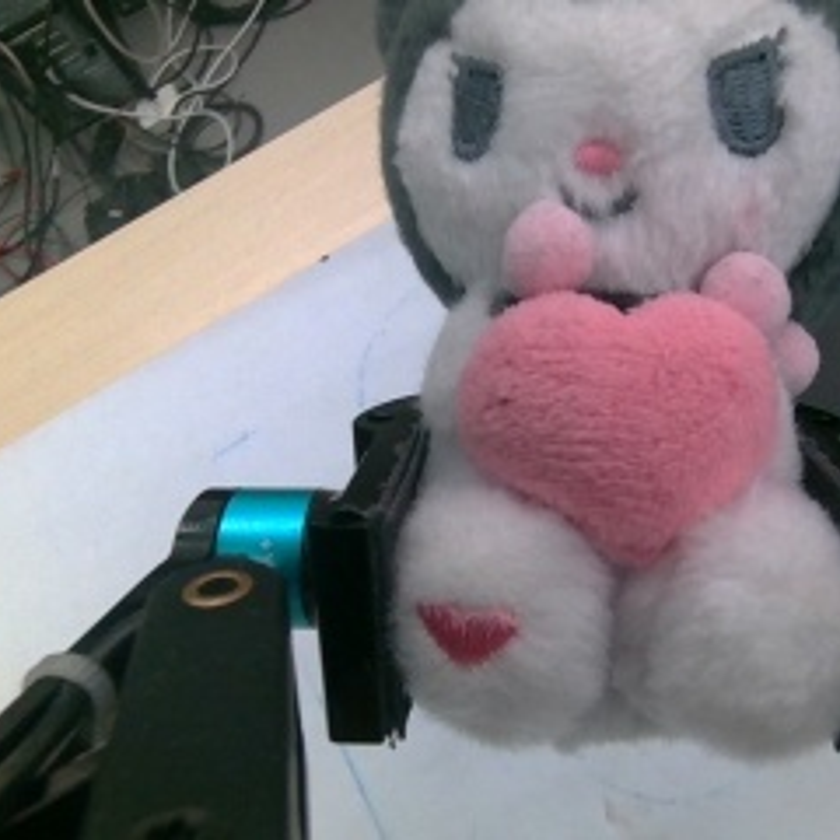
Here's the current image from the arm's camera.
the pink fabric heart at (617, 400) real width (centimetres) ... 2
lens-to-pink fabric heart at (617, 400) distance (centimetres) ... 6
the pink fabric heart at (617, 400) / the plush toy at (642, 145) distance (centimetres) ... 2
